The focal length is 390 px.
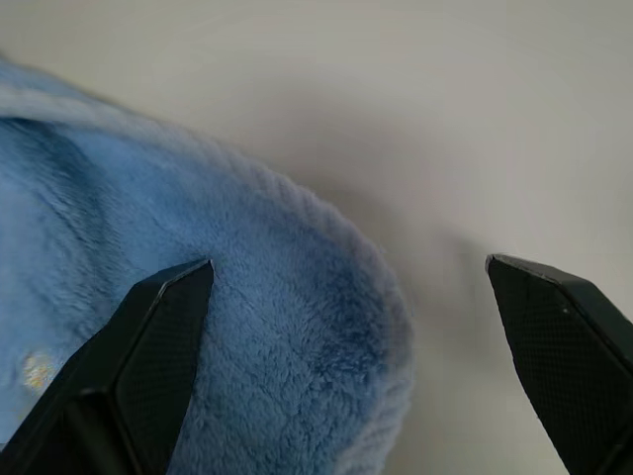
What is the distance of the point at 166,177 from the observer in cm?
9.8

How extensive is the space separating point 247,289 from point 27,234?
0.053 m

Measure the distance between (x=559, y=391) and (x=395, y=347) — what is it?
0.102ft

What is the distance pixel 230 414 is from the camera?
3.44 inches

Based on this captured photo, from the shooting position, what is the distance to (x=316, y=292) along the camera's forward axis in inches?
3.68

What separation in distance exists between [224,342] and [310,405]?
0.081 feet

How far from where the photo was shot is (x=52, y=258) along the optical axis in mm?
90

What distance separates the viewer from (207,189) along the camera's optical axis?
98mm

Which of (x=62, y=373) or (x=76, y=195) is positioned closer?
(x=62, y=373)

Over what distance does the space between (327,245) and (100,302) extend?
0.055 metres

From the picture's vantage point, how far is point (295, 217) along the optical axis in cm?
9.7

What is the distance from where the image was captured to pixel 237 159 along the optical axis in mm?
98

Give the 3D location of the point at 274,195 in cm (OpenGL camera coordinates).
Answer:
(-0.9, 1.0, -9.7)

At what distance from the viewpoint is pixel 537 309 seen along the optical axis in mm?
79

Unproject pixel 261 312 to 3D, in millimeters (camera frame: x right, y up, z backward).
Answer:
(-12, -18, -94)

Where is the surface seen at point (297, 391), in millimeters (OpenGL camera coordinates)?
(-3, -35, -87)

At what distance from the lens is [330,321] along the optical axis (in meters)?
0.091

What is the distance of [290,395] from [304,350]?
1.0 centimetres

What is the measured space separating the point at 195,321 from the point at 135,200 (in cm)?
3.7

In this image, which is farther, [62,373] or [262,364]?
[262,364]
